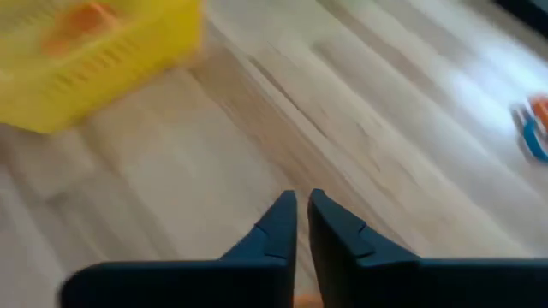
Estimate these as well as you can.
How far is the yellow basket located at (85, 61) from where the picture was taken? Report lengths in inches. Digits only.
6.0
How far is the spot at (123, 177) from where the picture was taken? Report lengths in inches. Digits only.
7.0
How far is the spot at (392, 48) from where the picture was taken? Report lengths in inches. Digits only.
9.3
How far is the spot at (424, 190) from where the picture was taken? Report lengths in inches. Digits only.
7.6
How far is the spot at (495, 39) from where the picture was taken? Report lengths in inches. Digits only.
9.9
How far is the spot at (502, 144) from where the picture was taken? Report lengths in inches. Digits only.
8.3
